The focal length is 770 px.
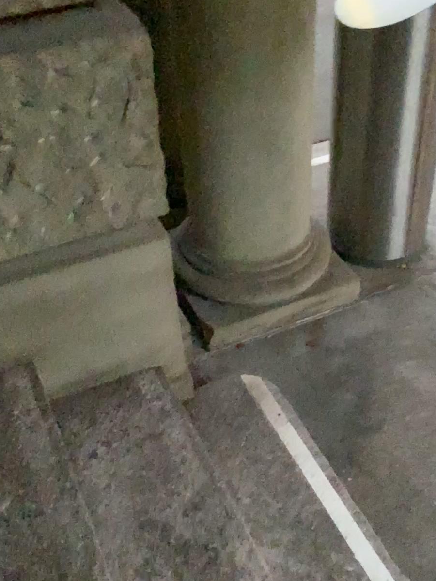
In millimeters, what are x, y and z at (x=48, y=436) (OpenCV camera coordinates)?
(-377, 326, 1735)

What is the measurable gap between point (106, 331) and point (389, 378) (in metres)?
0.97

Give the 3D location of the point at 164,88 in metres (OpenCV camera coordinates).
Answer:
(-0.16, -0.62, 2.36)

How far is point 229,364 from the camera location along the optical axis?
2.46m

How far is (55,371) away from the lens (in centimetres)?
192

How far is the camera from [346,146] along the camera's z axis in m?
2.52

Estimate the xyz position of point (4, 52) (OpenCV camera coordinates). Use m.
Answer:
(-0.39, -0.44, 1.44)

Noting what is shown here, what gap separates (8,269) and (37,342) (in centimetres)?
22

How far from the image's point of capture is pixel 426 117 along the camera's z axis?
2.51 meters

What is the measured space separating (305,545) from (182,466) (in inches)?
13.7

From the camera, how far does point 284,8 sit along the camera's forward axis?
204 cm

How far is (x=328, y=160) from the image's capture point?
8.55 feet

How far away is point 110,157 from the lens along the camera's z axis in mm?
1623

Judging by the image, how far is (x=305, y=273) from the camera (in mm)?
2587

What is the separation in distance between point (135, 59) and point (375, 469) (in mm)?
1305

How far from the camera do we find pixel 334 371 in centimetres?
245

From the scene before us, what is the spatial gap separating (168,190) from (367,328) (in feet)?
2.68
